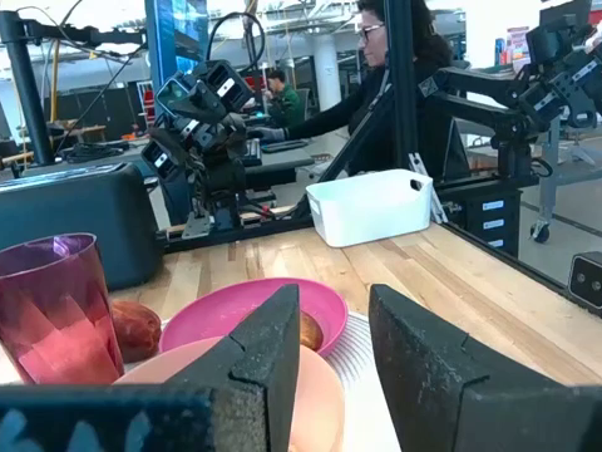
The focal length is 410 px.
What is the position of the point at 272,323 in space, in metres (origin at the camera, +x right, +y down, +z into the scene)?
(-0.006, 0.019, 0.079)

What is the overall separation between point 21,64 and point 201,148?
2.763 feet

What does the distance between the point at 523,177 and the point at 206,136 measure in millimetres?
655

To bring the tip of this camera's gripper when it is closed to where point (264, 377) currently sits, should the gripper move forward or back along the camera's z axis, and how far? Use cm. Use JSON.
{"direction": "back", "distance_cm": 5.0}

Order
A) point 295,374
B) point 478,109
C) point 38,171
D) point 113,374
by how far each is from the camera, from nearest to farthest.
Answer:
point 295,374 < point 113,374 < point 478,109 < point 38,171

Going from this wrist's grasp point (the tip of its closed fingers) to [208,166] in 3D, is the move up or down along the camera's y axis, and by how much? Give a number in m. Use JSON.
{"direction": "up", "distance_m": 0.124}

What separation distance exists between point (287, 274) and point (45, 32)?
108.4 cm

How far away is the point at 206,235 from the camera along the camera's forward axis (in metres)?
0.763

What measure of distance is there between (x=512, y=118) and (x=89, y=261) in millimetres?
782

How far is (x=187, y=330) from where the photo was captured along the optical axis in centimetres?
45.1

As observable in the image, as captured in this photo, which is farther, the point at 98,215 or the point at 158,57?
the point at 158,57

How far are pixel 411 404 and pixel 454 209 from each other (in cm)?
84.4

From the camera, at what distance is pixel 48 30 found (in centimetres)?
114.9

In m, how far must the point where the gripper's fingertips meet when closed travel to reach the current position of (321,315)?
0.344

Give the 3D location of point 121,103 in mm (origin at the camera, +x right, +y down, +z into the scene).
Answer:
(-1866, -1267, 4181)

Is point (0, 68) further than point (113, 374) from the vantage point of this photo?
Yes

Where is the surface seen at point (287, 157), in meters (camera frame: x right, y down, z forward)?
(-0.042, -0.216, 1.285)

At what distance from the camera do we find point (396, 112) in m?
0.759

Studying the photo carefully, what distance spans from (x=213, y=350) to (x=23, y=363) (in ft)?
0.998

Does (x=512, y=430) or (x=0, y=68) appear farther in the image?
(x=0, y=68)

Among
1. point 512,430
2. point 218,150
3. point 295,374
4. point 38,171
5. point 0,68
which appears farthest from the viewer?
point 0,68

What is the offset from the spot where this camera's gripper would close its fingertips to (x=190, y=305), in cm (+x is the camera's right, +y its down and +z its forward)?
(-14.2, 7.5, 37.2)

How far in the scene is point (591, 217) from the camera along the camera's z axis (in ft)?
9.817

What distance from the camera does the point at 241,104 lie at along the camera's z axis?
565 mm

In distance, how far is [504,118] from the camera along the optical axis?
797mm

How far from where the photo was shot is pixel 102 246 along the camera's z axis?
22.94 inches

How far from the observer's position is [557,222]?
299.3 centimetres
